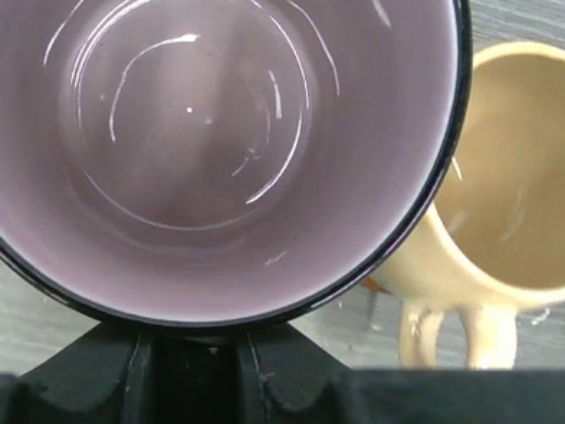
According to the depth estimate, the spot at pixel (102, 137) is 5.1 inches from the camera.
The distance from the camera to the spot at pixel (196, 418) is 4.0 inches.
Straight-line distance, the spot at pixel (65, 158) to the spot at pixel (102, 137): 0.4 inches.
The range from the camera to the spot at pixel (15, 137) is 4.3 inches.
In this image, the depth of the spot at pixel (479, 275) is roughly 7.4 inches.
